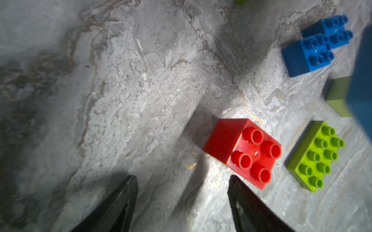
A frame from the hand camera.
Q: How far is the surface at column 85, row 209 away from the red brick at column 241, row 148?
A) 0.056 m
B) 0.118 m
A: B
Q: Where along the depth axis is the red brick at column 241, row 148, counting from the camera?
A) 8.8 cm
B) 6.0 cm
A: A
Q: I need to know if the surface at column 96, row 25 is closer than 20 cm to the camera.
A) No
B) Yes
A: B
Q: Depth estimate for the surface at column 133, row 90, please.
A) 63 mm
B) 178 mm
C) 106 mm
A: C
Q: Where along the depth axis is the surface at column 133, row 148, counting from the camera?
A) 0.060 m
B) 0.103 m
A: B
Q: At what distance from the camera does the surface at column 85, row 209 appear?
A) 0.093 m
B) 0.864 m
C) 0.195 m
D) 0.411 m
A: A
